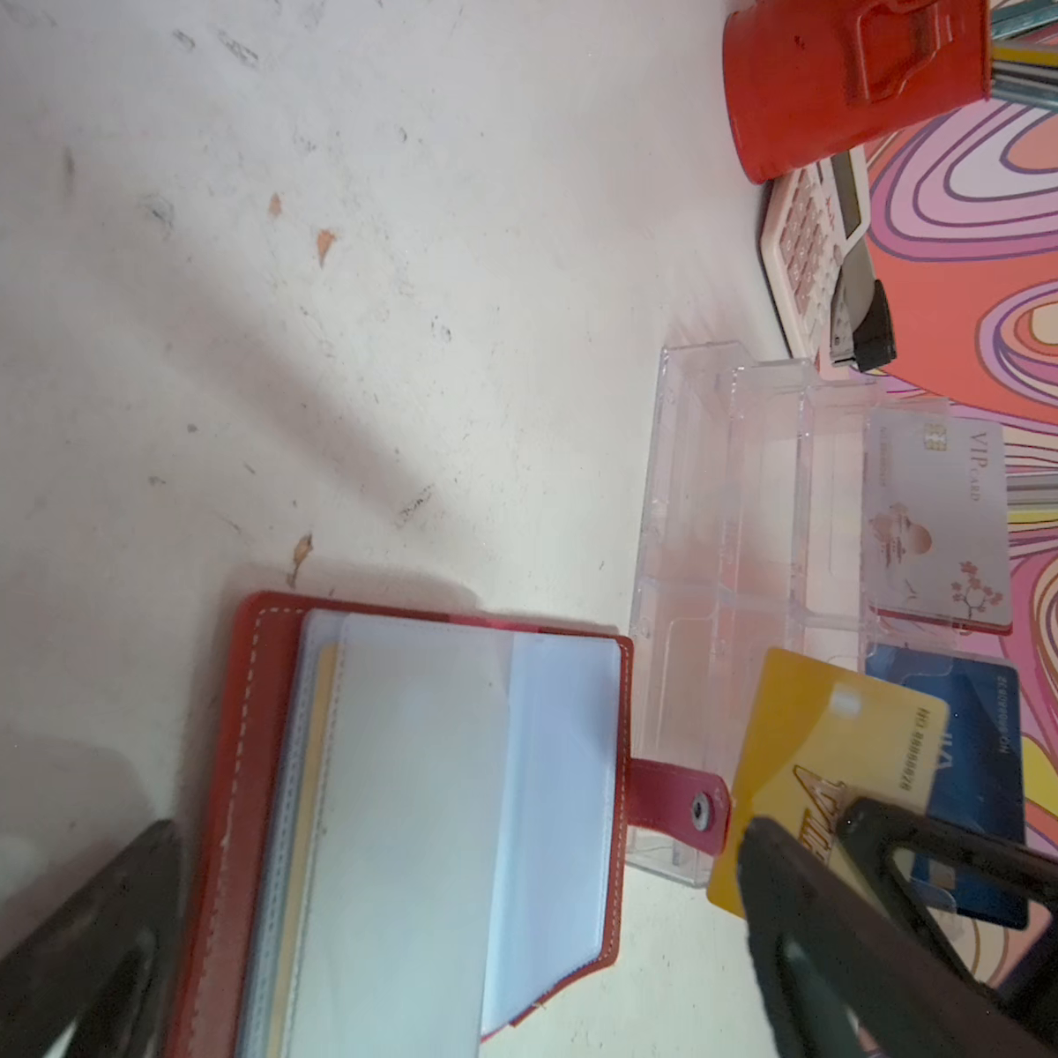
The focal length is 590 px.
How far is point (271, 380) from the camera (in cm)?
11.9
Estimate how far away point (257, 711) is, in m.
0.114
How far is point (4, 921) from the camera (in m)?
0.085
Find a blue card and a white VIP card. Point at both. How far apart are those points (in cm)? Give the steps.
Blue card: pixel (989, 681), depth ≈ 26.0 cm
White VIP card: pixel (936, 534), depth ≈ 27.4 cm
Offset across the image ≈ 6.1 cm
Depth offset = 27.4 − 26.0 = 1.4 cm
Straight-line distance = √(offset across the image² + depth offset²) = √(6.1² + 1.4²) = 6.3 cm
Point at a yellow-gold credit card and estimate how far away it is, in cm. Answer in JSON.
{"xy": [842, 736], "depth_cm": 20.3}
